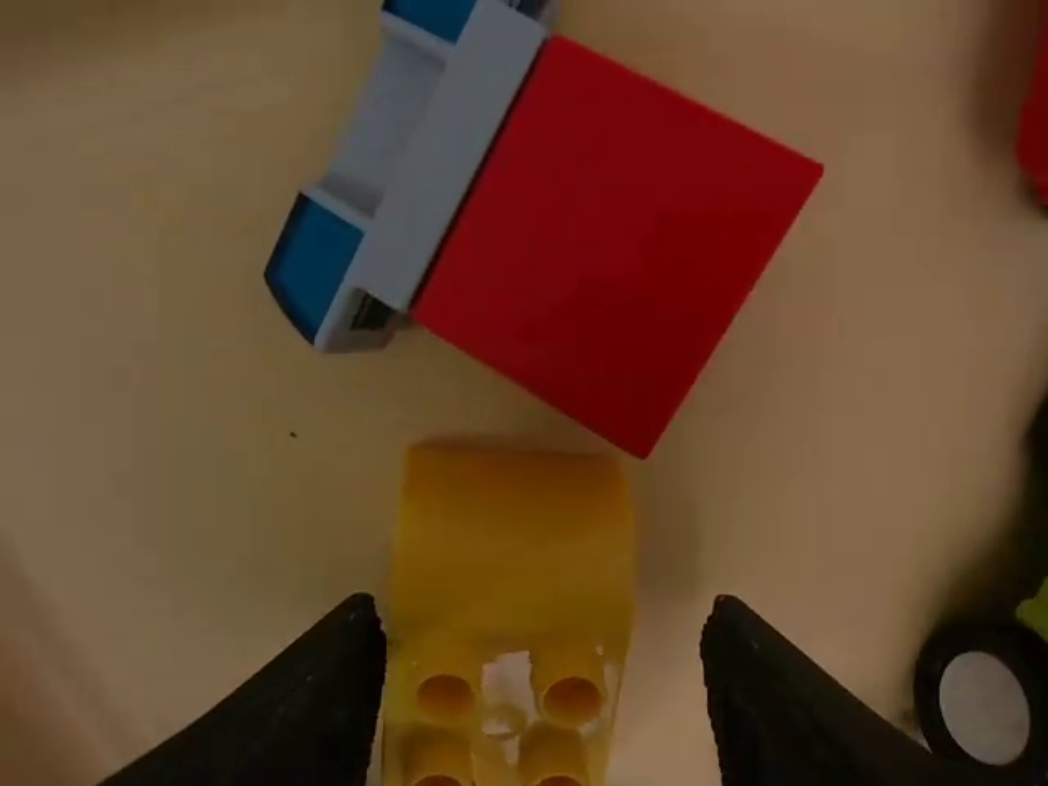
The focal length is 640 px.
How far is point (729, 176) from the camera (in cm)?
6.1
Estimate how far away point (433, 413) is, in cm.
9.7
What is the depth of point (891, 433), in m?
0.106
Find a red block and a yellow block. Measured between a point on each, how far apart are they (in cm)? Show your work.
Red block: at (623, 230), depth ≈ 6.4 cm
Yellow block: at (516, 542), depth ≈ 8.4 cm
Gap across the image ≈ 3.7 cm
Depth gap = 8.4 - 6.4 = 2.0 cm
Total distance = √(gap across the image² + depth gap²) = √(3.7² + 2.0²) = 4.2 cm
